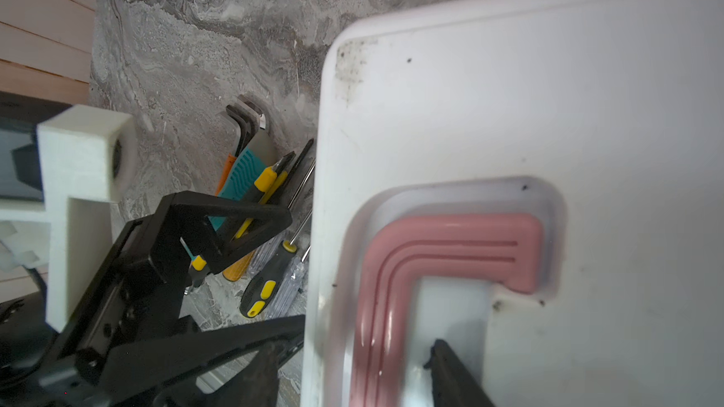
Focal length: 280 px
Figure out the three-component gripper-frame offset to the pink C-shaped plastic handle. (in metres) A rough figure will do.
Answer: 0.04m to the right, 0.04m up and 0.00m forward, gripper frame.
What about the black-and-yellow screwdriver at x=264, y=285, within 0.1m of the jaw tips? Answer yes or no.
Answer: no
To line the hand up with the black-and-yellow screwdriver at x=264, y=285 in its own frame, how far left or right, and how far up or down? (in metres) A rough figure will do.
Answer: The alignment correction needed for the black-and-yellow screwdriver at x=264, y=285 in the tool frame is 0.08m to the left and 0.10m down.
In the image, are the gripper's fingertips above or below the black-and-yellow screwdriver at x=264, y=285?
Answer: The gripper's fingertips appear below the black-and-yellow screwdriver at x=264, y=285 in the image.
